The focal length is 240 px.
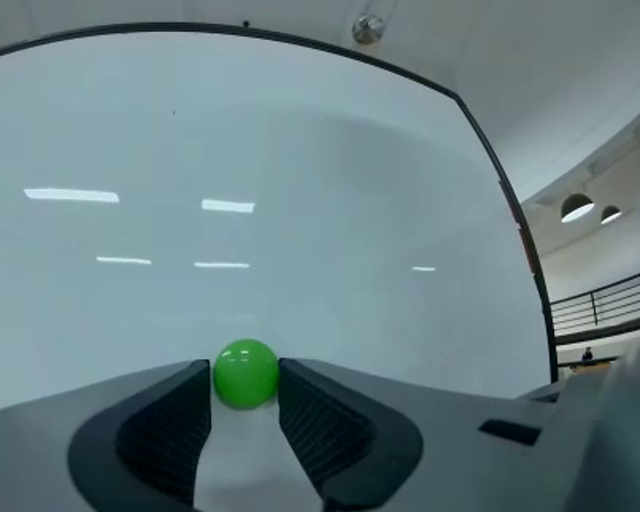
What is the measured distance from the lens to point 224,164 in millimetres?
168

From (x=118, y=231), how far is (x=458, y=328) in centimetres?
27.4

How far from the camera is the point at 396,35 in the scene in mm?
1721

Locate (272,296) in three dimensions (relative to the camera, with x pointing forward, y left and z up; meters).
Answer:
(0.155, 0.031, -0.027)

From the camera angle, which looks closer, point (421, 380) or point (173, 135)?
point (173, 135)

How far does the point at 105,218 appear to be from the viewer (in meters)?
0.120

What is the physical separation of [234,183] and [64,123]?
176mm

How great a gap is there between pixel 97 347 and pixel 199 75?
0.869ft

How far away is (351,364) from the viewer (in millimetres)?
167

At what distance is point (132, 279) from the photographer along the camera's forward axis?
0.400 ft

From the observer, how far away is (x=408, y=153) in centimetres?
25.3

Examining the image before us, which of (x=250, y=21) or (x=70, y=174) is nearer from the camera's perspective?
(x=70, y=174)

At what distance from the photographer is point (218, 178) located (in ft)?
0.531

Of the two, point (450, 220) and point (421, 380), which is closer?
point (421, 380)

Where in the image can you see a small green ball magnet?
(246, 372)

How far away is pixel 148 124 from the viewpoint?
15.0 cm

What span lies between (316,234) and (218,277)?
0.078 metres

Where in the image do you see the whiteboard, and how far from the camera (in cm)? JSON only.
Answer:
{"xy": [143, 153], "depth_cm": 14.2}

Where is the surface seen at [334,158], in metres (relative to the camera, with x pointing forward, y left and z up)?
(0.215, -0.016, 0.089)
